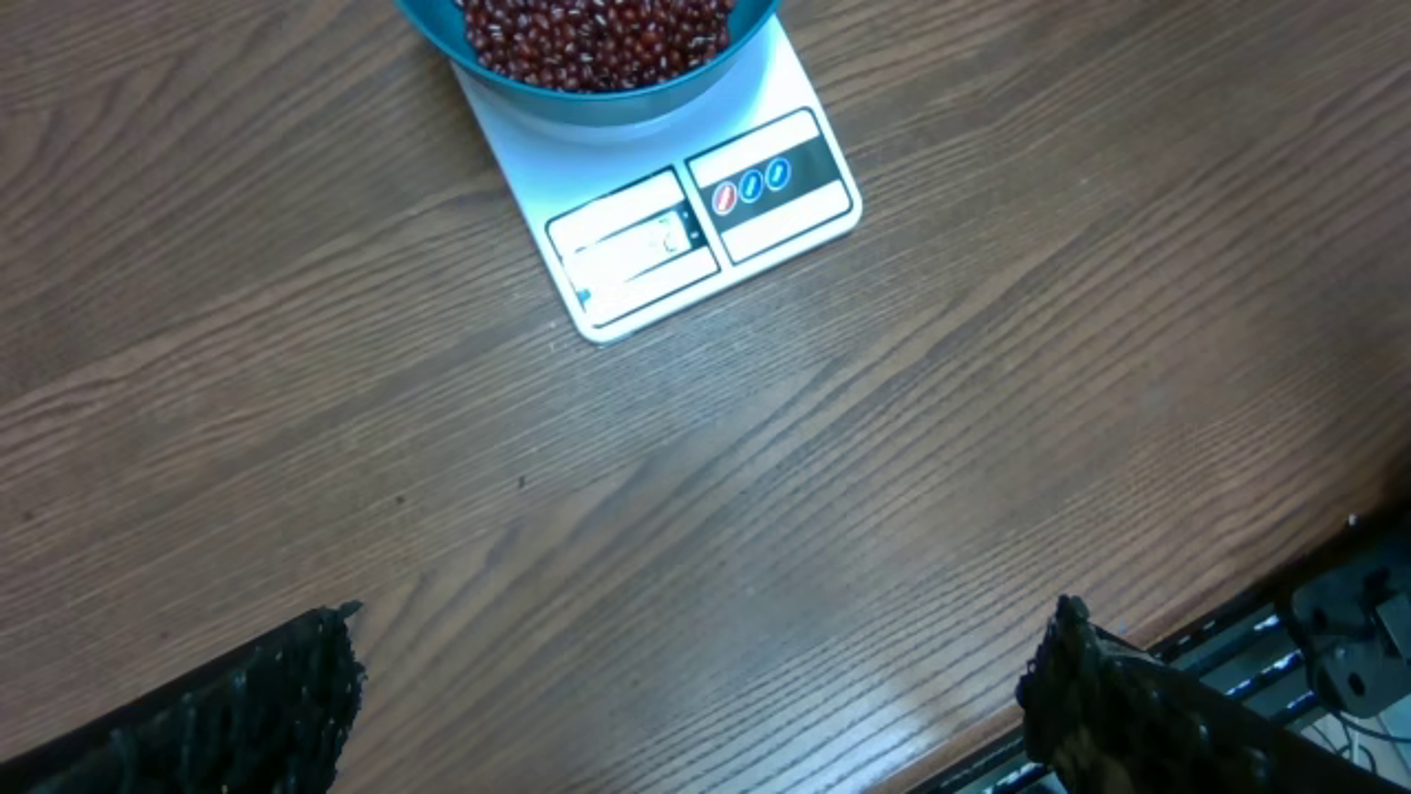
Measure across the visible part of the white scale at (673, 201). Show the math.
True size: about 15.1 cm
Edges: (523, 211), (806, 78)
Size in the image = sqrt((806 - 523)^2 + (211 - 78)^2) = 313 px
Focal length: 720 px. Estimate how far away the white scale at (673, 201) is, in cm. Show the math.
Distance from the camera = focal length * true size / size in the image = 720 * 15.1 / 313 = 34.7 cm
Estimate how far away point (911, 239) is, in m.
0.37
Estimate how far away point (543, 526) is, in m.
0.34
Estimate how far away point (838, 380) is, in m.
0.36
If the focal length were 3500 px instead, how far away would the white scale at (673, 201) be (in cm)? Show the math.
Distance from the camera = focal length * true size / size in the image = 3500 * 15.1 / 313 = 168.8 cm
